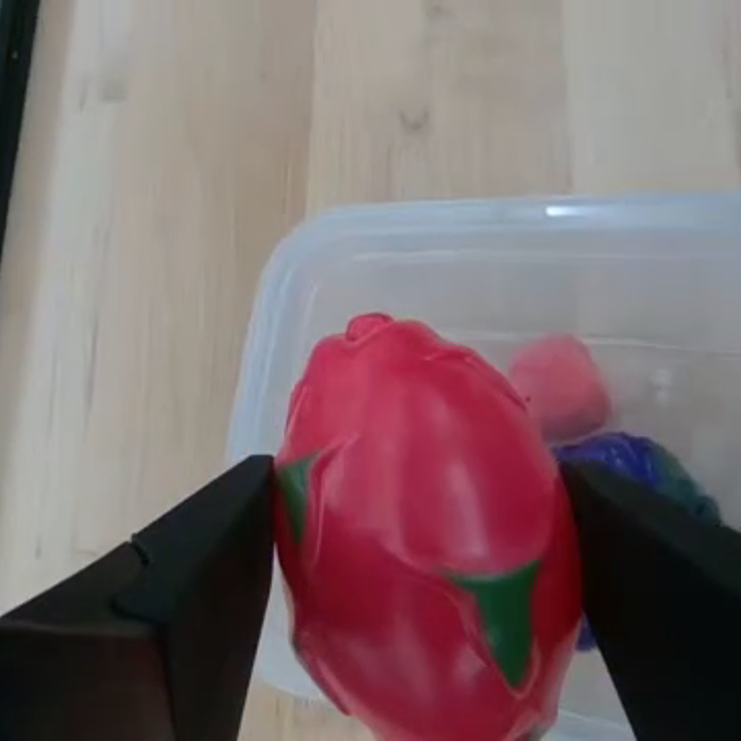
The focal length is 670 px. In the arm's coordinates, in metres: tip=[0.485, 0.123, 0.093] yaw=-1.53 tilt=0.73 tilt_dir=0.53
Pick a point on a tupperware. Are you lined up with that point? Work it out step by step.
Tupperware: at (527, 210)
Spot straight below the gripper: (427, 493)
Gap right in the image ~ 0.012 m
Gap up in the image ~ 0.079 m
Image right, in the arm's axes = (cos(yaw), sin(yaw)) = (cos(-1.53), sin(-1.53)) = (0.041, -0.999)
Image up, in the arm's axes = (-sin(yaw), cos(yaw)) = (0.999, 0.041)
Move = gap right * image right + gap up * image up = 0.012 * (0.041, -0.999) + 0.079 * (0.999, 0.041) = (0.079, -0.009) m
New position = tip + move = (0.485, 0.123) + (0.079, -0.009) = (0.564, 0.114) m
Distance to move = sqrt(0.079**2 + (-0.009)**2) = 0.080 m
Lined up (within 0.02 m)? 0.080 >= 0.02, so no
